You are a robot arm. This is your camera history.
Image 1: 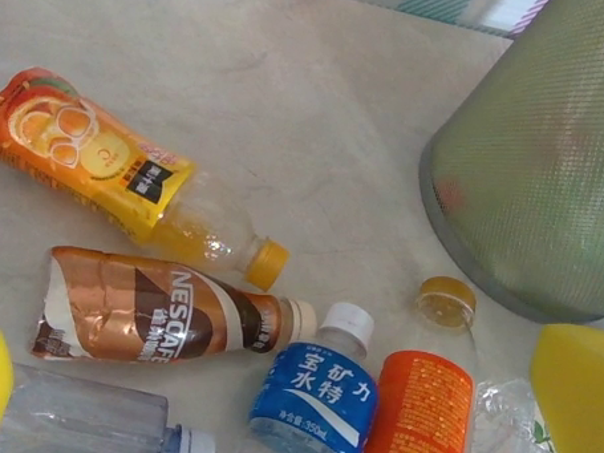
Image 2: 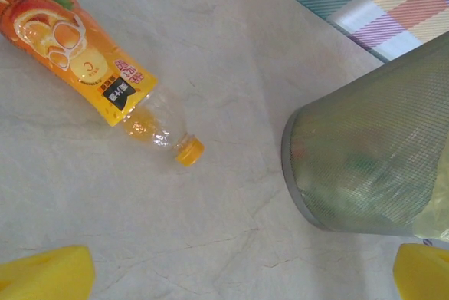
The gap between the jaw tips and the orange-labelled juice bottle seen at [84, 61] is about 9.1 inches.
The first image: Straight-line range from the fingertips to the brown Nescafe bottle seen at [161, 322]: 7.5 inches.
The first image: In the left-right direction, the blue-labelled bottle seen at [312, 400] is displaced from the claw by 0.9 inches to the right.
